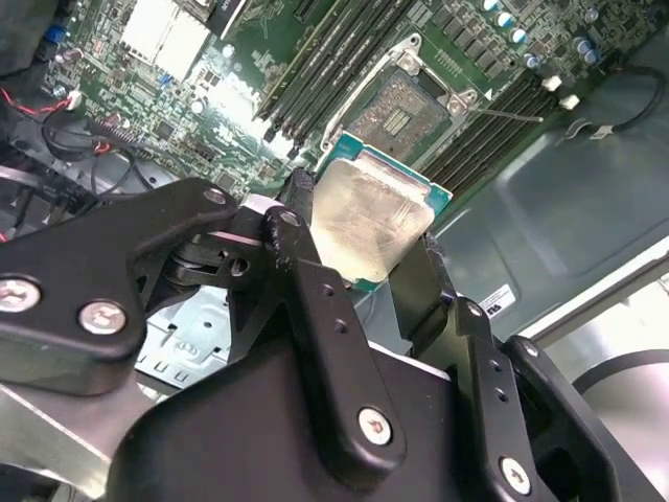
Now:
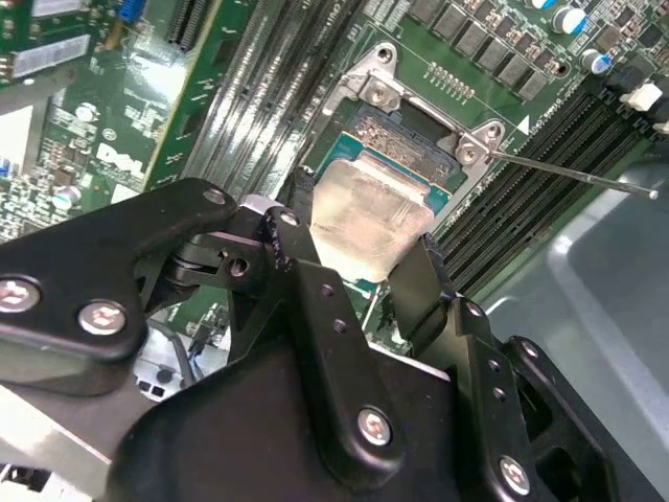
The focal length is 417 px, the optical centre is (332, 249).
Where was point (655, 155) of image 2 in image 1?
[560, 123]
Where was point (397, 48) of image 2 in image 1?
[422, 38]
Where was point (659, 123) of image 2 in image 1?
[561, 100]
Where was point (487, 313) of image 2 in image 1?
[455, 220]
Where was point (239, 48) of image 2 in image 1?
[332, 25]
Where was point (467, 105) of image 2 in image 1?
[457, 77]
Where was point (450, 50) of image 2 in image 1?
[451, 43]
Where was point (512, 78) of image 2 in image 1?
[484, 64]
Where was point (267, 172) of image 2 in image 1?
[331, 104]
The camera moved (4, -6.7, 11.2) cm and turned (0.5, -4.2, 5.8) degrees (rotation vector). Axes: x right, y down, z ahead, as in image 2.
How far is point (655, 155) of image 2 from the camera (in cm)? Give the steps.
Same point in image 1: (560, 123)
Lens distortion: small
Corrected for the turn = (560, 123) rotated by (-0.5, 4.2, -5.8) degrees = (586, 97)
Shift in x = 586 - 655 = -69 px
Pixels from centre = 586 - 332 = 254 px
Depth = (focal length * move right - pixels from centre * move ahead) / shift = (417 * 4 - 254 * 11.2) / (-69) = (1668 - 2844.8) / (-69) = -1176.8 / (-69) = 17.1 cm
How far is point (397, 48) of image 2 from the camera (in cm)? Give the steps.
Same point in image 1: (422, 38)
Lens distortion: small
Corrected for the turn = (422, 38) rotated by (-0.5, 4.2, -5.8) degrees = (432, 29)
Shift in x = 432 - 397 = 35 px
Pixels from centre = 432 - 332 = 100 px
Depth = (focal length * move right - pixels from centre * move ahead) / shift = (417 * 4 - 100 * 11.2) / 35 = (1668 - 1120) / 35 = 548 / 35 = 15.7 cm
